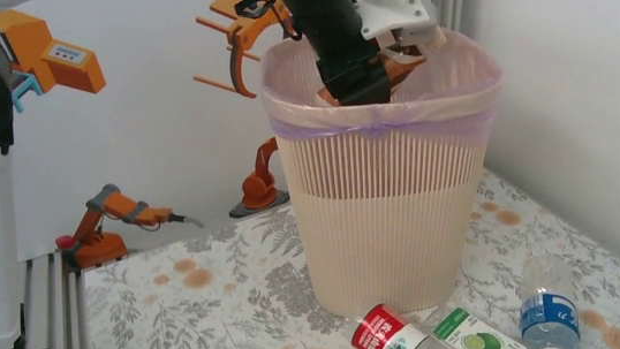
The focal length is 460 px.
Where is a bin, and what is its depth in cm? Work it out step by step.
Position in the image: (384, 210)
Edges: (285, 180), (482, 167)
Size in pixels = √((482 − 285)² + (180 − 167)²) = 197 px
Physical size ≈ 21.3 cm
Distance = focal length × physical size ÷ size in pixels = 460 × 21.3 ÷ 197 = 49.7 cm
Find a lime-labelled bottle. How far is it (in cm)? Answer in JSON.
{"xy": [476, 348], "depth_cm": 50.3}
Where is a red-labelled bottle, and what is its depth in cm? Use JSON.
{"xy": [395, 336], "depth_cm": 48.6}
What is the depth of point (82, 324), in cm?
60.4
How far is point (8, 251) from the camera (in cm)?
36.8
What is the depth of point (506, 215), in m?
0.761
